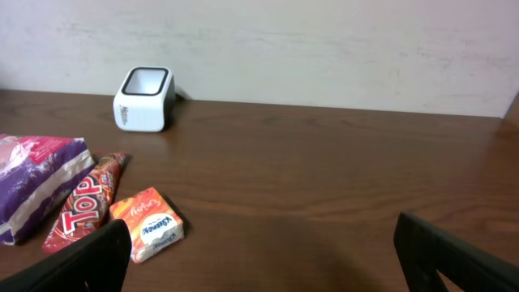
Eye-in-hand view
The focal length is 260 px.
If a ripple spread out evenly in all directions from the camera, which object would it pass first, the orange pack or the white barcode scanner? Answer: the orange pack
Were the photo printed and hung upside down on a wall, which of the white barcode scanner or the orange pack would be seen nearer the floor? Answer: the white barcode scanner
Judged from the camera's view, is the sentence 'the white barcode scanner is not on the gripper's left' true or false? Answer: false
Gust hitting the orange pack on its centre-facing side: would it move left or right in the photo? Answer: left
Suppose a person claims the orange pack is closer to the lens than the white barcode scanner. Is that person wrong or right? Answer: right
